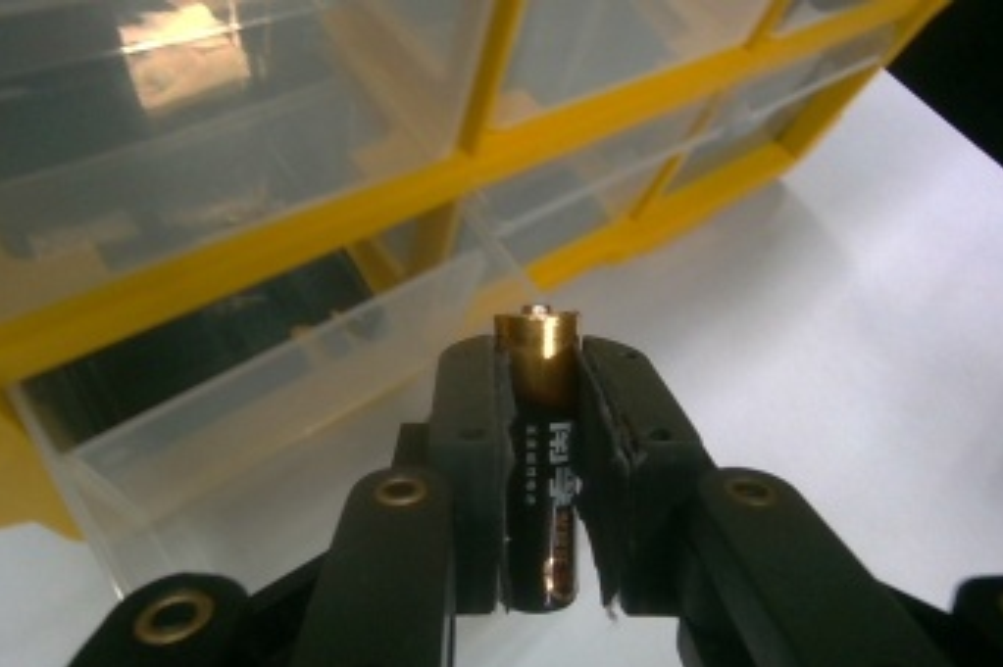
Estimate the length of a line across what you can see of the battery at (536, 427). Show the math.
Actual size ≈ 4.5 cm
Edge pixels: (536, 307), (536, 609)
Size in the image = 609 - 307 = 302 px
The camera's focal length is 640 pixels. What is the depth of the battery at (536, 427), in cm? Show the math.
Depth = focal length · actual size / size in the image = 640 · 4.5 / 302 = 9.5 cm
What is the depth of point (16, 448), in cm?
13.4
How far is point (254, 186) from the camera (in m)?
0.136
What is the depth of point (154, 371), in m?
0.232
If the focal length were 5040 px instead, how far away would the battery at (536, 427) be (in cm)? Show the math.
Depth = focal length · actual size / size in the image = 5040 · 4.5 / 302 = 75.1 cm
